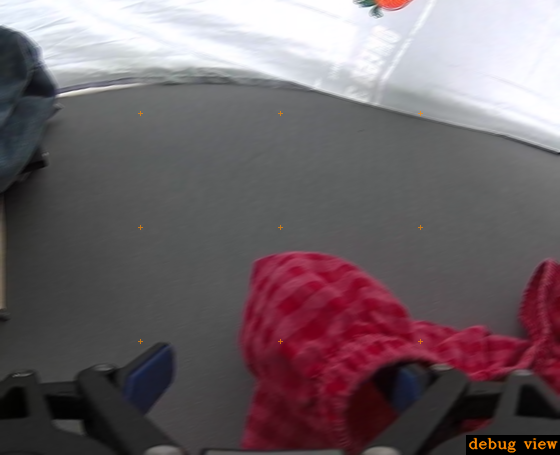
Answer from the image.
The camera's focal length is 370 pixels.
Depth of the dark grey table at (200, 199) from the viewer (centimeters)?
About 32.3cm

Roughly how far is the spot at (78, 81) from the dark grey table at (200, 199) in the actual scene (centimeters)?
About 35.9cm

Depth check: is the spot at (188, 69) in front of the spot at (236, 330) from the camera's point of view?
No

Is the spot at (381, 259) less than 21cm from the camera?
No

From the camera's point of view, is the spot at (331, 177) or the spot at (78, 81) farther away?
The spot at (78, 81)

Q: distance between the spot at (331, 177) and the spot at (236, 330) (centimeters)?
About 18.0cm

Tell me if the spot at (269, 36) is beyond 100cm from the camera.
No

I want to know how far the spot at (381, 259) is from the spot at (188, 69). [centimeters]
About 37.1cm

